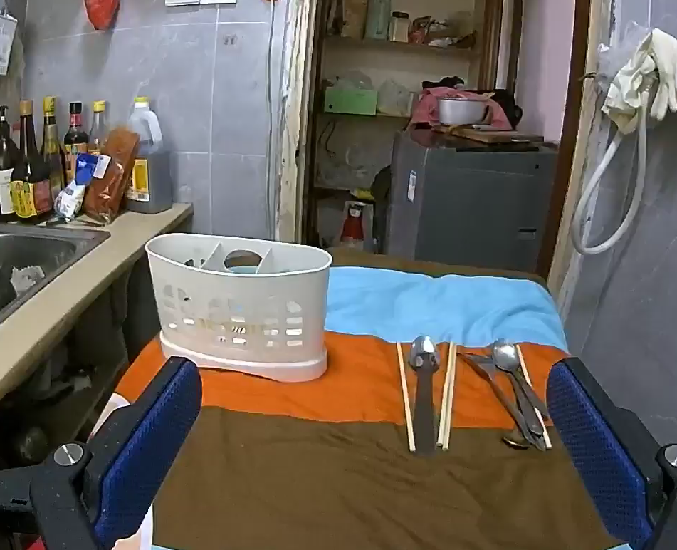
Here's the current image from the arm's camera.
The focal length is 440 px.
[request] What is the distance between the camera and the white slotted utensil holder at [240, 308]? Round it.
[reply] approx. 40 cm
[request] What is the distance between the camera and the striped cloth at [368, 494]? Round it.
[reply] approx. 31 cm
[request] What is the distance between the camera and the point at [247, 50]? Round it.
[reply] approx. 83 cm
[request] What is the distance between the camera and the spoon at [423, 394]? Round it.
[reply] approx. 43 cm
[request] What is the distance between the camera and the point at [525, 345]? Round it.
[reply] approx. 53 cm
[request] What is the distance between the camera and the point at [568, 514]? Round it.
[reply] approx. 28 cm
